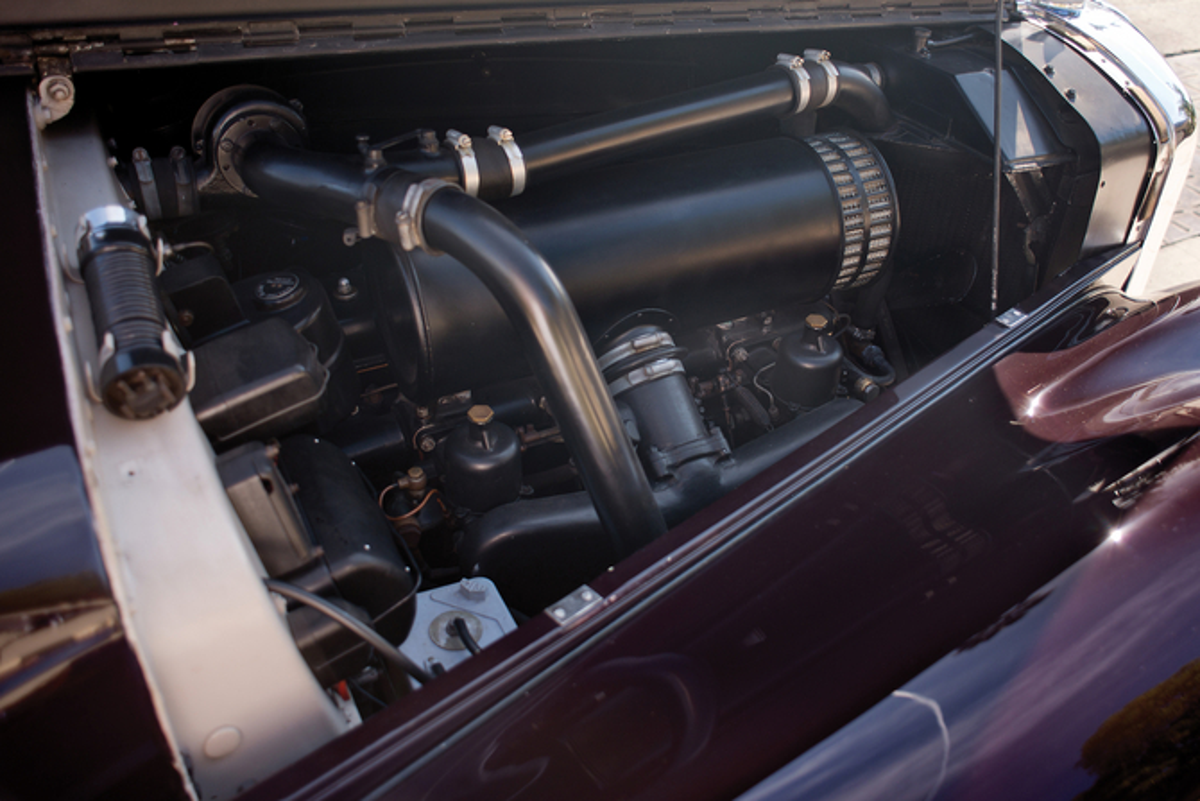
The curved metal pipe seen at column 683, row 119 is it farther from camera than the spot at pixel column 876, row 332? No.
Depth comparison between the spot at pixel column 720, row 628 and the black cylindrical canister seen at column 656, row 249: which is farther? That would be the black cylindrical canister seen at column 656, row 249.
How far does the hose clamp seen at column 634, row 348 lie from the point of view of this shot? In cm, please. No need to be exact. 98 centimetres or so.
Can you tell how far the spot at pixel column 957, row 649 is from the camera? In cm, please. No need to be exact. Around 69 centimetres.
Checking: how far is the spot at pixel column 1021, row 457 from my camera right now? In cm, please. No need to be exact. Estimated at 80 centimetres.
